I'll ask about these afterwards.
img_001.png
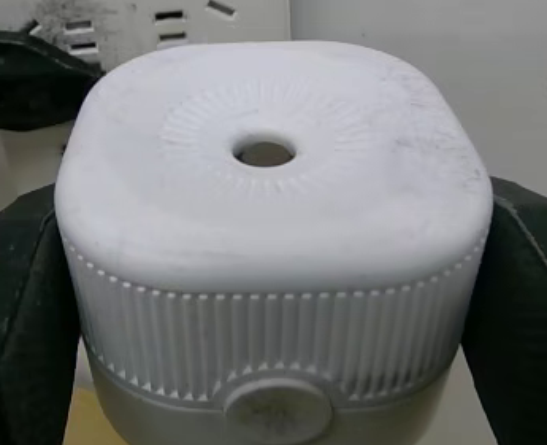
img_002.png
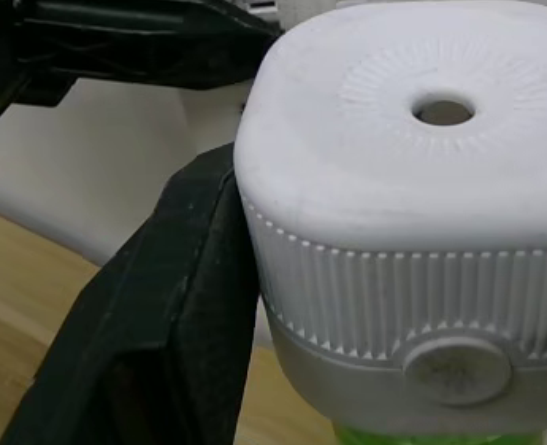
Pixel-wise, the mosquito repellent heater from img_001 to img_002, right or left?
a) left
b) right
b

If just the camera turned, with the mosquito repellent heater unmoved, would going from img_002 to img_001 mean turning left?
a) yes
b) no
b

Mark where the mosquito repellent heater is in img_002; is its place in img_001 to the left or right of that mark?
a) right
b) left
b

